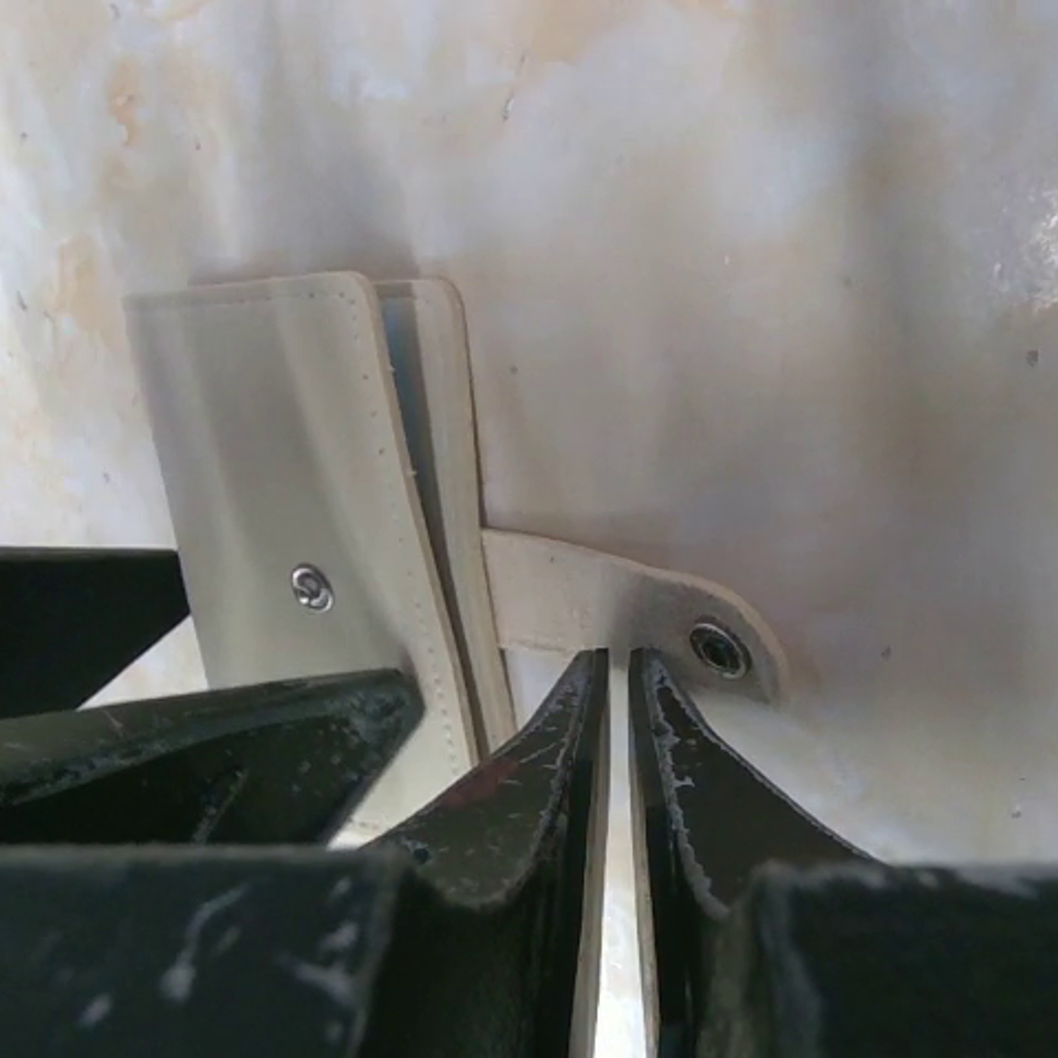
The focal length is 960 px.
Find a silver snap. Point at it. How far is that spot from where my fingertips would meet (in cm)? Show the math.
Where the fingertips would meet: pixel (621, 667), depth ≈ 14.9 cm
Silver snap: pixel (719, 649), depth ≈ 14.2 cm
Ahead = object depth - fingertip depth = 14.2 - 14.9 = -0.7 cm
Right of the fingertips ≈ 1.5 cm
Down from the fingertips ≈ -0.4 cm
Total distance = √(ahead² + right² + down²) = √((-0.7)² + 1.5² + (-0.4)²) = 1.7 cm
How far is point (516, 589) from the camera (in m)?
0.161
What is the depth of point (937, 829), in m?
0.131
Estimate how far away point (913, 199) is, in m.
0.108
